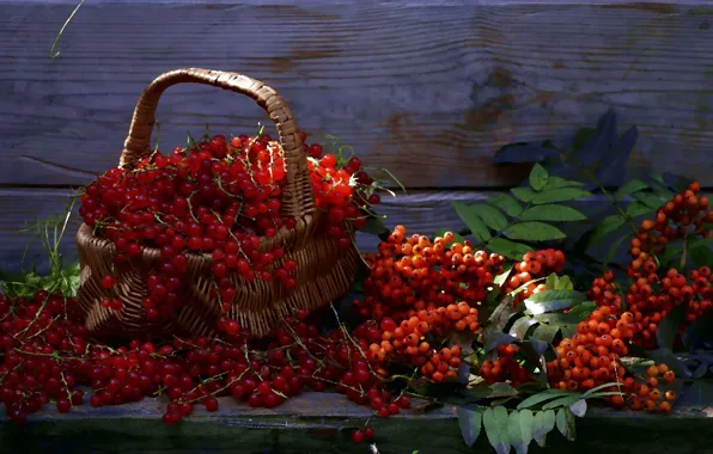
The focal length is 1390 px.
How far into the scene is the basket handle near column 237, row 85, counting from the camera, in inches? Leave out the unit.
44
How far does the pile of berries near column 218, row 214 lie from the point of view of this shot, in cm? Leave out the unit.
108
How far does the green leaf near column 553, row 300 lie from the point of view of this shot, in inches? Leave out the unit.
43
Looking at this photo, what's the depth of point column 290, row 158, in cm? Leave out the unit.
110
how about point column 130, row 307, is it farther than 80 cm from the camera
Yes
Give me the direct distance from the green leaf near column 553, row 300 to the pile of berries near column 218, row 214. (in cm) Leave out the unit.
27
